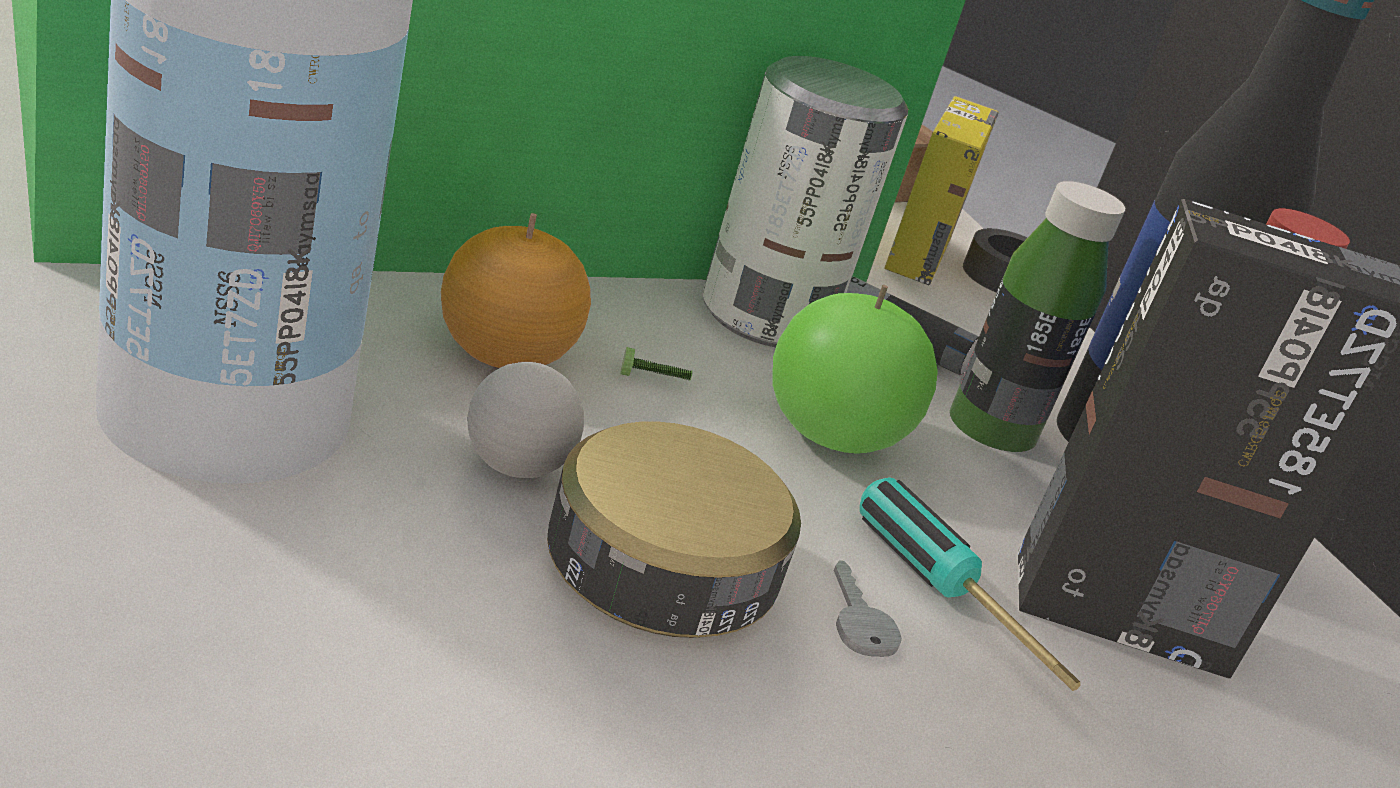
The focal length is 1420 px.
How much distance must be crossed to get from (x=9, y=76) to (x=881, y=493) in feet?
1.589

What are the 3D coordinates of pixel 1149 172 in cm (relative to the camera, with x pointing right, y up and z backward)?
(38.0, 18.7, -119.9)

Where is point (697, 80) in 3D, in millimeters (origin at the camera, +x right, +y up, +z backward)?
(-1, 142, -641)

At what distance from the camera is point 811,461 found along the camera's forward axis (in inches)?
23.18

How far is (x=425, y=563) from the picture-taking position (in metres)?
0.474

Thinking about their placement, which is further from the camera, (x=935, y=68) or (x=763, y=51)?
(x=935, y=68)

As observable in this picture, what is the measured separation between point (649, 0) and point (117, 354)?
0.272 meters

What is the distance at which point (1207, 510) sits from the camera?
0.500 meters

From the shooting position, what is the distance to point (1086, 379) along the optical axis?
649 mm

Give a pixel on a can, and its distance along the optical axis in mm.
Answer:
(802, 193), 622 mm

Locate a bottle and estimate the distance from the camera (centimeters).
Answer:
(1038, 321), 60.4 centimeters

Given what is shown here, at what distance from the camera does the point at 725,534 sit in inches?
18.49

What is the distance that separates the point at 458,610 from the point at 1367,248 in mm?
794

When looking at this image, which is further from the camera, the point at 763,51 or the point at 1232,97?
the point at 763,51

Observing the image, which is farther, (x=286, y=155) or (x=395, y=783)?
(x=286, y=155)

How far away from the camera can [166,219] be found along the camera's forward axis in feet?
1.420

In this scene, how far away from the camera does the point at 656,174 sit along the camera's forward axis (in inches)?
26.03

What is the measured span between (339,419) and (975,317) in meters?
0.372

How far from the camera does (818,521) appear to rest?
0.553m
